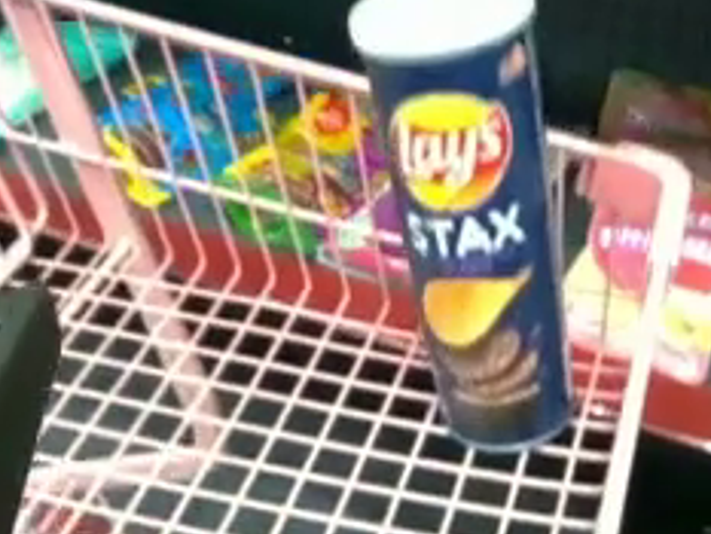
Input: Measure the smooth cylindrical can near (465, 187) to pixel (581, 297), straight line. Report lengths in cm. Number only.
Output: 32.1
Input: Depth-wise, which is further back, pixel (489, 355) or pixel (581, 297)?
Output: pixel (581, 297)
Input: Quick one: depth of the smooth cylindrical can near (465, 187)? Report lengths in cm. Number only.
Output: 38.2
Input: Work out how far pixel (483, 386) is from the camera's viewpoint. Report lengths in cm. Number only.
Output: 43.7
